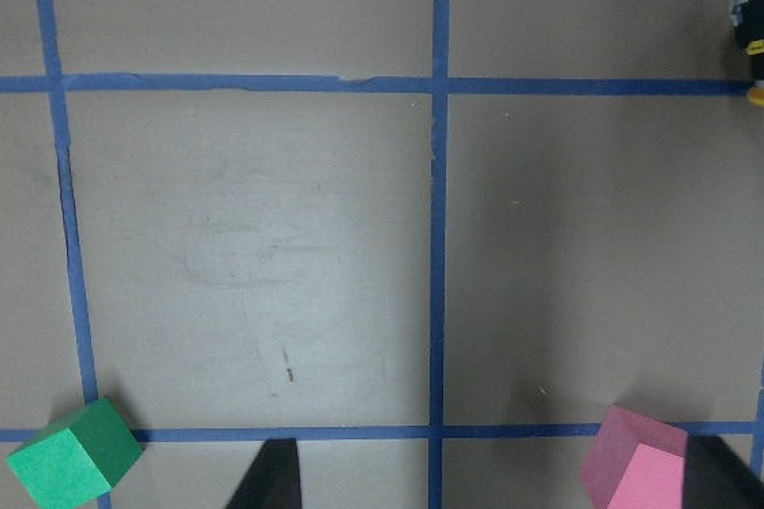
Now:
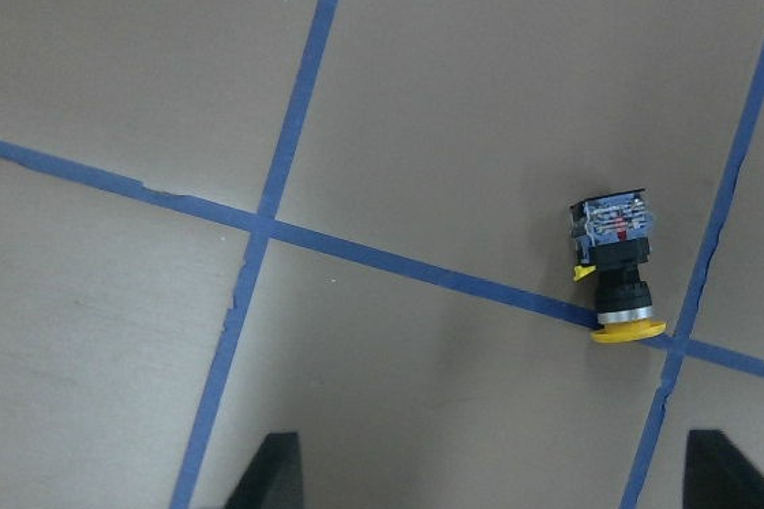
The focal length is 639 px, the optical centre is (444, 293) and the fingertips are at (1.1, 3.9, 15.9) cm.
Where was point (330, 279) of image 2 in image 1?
[505, 114]
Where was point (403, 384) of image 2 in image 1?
[582, 185]
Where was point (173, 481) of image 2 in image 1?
[428, 305]
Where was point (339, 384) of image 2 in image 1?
[531, 198]
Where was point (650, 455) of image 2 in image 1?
out of view
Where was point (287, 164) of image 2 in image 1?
[445, 27]
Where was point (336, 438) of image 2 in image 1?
[539, 242]
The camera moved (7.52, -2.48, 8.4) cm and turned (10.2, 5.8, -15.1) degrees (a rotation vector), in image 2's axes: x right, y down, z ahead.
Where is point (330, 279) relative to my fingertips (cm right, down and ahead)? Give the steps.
In image 1: (505, 114)
Lens distortion: small
Corrected for the turn = (505, 114) rotated by (-10.2, -5.8, 15.1) degrees = (468, 244)
Parallax in x = 468 - 330 = 138 px
Pixels from centre = 468 - 444 = 24 px
Depth = (focal length * move right - pixels from centre * move ahead) / parallax = (639 * 7.52 - 24 * 8.4) / 138 = (4805.28 - 201.6) / 138 = 4603.68 / 138 = 33.4 cm
Right of the camera = (x - centre x) * depth / focal length = (330 - 444) * 33.4 / 639 = -6.0 cm
Down from the camera = (y - centre y) * depth / focal length = (279 - 293) * 33.4 / 639 = -0.7 cm
From the fingertips = (right, down, depth) - fingertips = (-6.0, -0.7, 33.4) - (1.1, 3.9, 15.9) = (-7.1, -4.6, 17.5) cm
Between the fingers? no
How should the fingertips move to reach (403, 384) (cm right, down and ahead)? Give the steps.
In image 1: (582, 185)
Lens distortion: small
Corrected for the turn = (582, 185) rotated by (-10.2, -5.8, 15.1) degrees = (523, 330)
Parallax in x = 523 - 403 = 120 px
Pixels from centre = 523 - 444 = 79 px
Depth = (focal length * move right - pixels from centre * move ahead) / parallax = (639 * 7.52 - 79 * 8.4) / 120 = (4805.28 - 663.6) / 120 = 4141.68 / 120 = 34.5 cm
Right of the camera = (x - centre x) * depth / focal length = (403 - 444) * 34.5 / 639 = -2.2 cm
Down from the camera = (y - centre y) * depth / focal length = (384 - 293) * 34.5 / 639 = 4.9 cm
From the fingertips = (right, down, depth) - fingertips = (-2.2, 4.9, 34.5) - (1.1, 3.9, 15.9) = (-3.3, 1.0, 18.6) cm
Between the fingers? no
